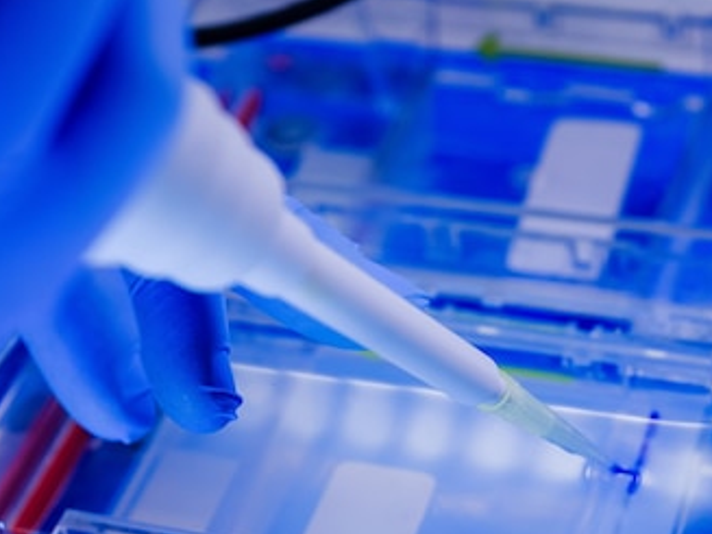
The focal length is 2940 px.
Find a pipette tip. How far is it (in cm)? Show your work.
Location: (541, 421)
Endpoints: (501, 395), (606, 460)
Size in the image = √((606 − 501)² + (460 − 395)²) = 123 px
Actual size ≈ 2.4 cm
Distance = focal length × actual size ÷ size in the image = 2940 × 2.4 ÷ 123 = 57.4 cm
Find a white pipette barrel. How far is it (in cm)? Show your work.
Location: (292, 264)
Endpoints: (153, 181), (602, 456)
Size in the image = √((602 − 153)² + (456 − 181)²) = 527 px
Actual size ≈ 8.1 cm
Distance = focal length × actual size ÷ size in the image = 2940 × 8.1 ÷ 527 = 45.2 cm
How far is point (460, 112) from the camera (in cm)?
74.7
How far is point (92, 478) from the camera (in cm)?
63.0
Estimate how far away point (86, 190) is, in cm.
42.6
